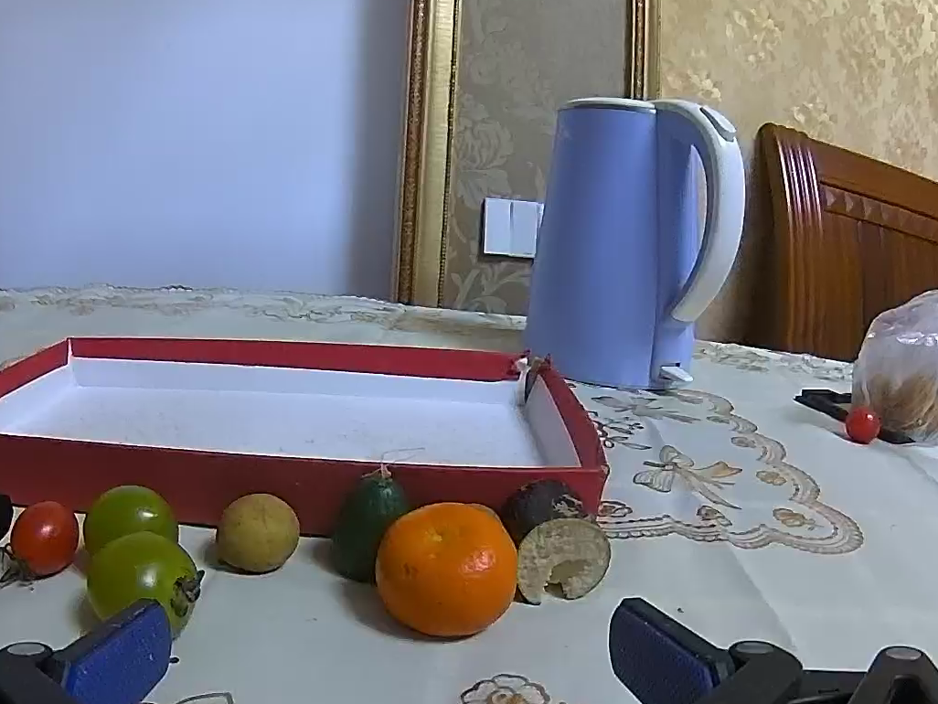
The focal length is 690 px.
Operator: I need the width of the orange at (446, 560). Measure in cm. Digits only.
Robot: 4.4
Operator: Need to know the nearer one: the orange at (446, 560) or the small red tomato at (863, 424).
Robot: orange
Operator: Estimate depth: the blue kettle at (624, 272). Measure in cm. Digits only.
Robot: 49.5
